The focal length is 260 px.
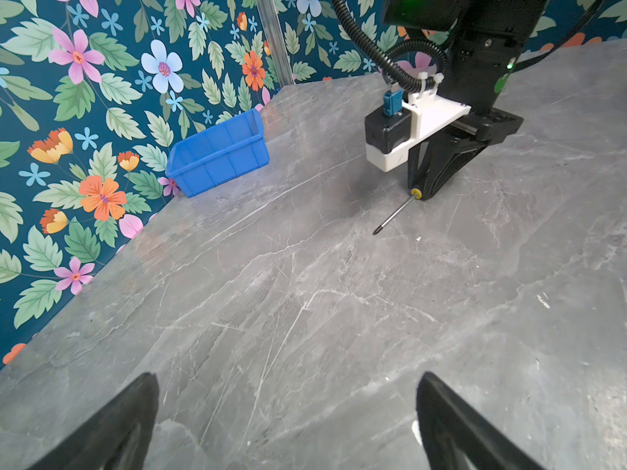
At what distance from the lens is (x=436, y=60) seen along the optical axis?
0.840 feet

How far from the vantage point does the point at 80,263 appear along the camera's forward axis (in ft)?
1.461

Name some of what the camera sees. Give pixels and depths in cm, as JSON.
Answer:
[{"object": "blue bin", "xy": [218, 157], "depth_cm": 48.3}]

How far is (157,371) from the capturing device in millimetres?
287

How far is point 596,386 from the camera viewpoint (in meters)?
0.199

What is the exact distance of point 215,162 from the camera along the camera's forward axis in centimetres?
48.7

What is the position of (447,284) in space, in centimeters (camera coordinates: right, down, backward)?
(13.1, 4.7, -27.3)

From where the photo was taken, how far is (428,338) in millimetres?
244

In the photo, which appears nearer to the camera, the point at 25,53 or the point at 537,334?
the point at 537,334

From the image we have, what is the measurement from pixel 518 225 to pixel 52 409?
1.869 ft

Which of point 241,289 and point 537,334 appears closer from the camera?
point 537,334

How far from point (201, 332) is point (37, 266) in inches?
13.31

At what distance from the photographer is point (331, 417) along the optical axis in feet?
0.723

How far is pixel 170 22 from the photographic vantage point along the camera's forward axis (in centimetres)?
52.2

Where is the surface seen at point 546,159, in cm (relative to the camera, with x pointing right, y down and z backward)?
(28.4, -8.7, -35.0)

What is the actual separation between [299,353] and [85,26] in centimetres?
58.4

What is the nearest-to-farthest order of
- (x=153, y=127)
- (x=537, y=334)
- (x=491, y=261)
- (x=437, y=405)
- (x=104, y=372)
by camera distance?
(x=437, y=405) < (x=537, y=334) < (x=491, y=261) < (x=104, y=372) < (x=153, y=127)

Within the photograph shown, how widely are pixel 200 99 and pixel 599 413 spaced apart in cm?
74.4
